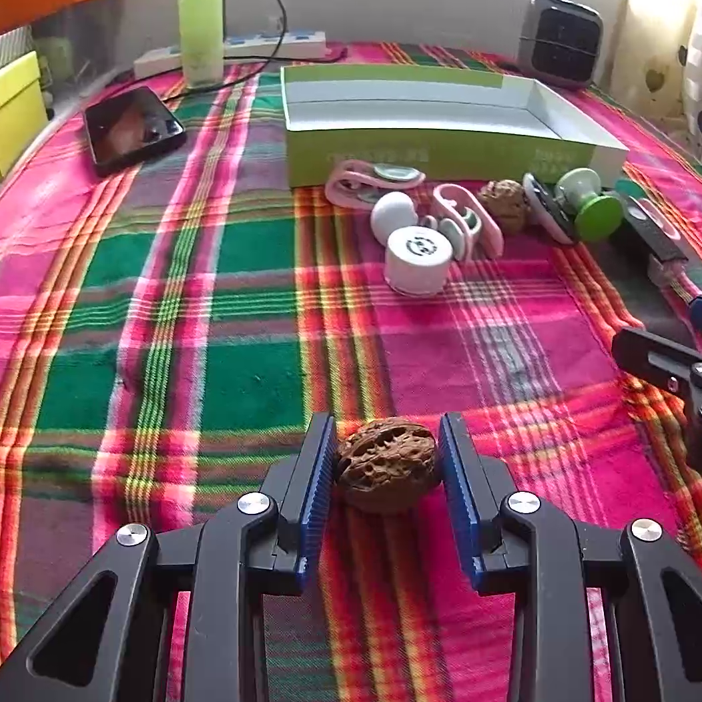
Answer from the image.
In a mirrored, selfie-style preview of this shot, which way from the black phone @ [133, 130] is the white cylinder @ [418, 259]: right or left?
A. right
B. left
B. left
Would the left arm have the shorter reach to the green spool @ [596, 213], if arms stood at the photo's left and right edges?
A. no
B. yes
A. no
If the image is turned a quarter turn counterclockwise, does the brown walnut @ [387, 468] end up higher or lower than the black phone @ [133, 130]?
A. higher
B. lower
A. higher
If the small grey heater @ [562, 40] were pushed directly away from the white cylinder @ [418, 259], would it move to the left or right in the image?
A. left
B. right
B. right
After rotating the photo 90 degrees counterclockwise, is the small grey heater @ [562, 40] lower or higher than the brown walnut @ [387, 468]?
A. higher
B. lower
A. higher
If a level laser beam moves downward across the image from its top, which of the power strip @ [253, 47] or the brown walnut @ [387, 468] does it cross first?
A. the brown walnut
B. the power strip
B. the power strip
